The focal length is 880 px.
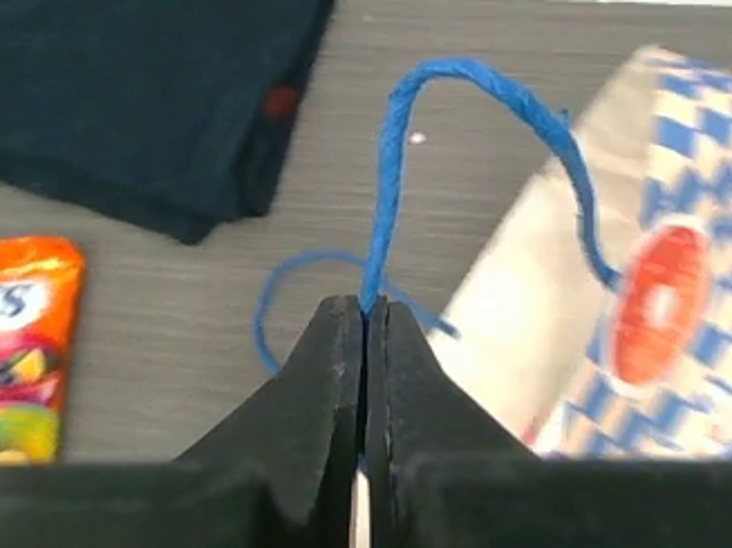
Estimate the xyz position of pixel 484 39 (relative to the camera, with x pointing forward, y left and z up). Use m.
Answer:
(0.548, -0.075, 0.149)

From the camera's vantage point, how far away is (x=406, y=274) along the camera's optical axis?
50.5 cm

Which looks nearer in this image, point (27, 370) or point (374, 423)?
point (374, 423)

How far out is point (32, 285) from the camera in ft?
1.70

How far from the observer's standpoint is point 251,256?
525mm

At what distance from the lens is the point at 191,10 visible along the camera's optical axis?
1.841ft

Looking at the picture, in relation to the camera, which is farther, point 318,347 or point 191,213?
point 191,213

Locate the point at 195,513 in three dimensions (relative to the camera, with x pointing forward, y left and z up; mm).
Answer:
(35, 7, -9)

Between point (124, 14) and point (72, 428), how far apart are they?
10.41 inches

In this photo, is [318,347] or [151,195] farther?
[151,195]

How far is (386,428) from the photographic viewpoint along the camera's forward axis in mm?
90

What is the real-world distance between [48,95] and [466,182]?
27.2 centimetres

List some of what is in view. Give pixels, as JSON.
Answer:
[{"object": "blue cord handle", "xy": [426, 72]}]

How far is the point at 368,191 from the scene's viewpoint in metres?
0.53

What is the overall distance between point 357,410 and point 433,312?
398mm

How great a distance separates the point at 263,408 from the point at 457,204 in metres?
0.43

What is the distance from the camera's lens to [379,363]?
111 mm

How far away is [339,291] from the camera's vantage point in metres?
0.51
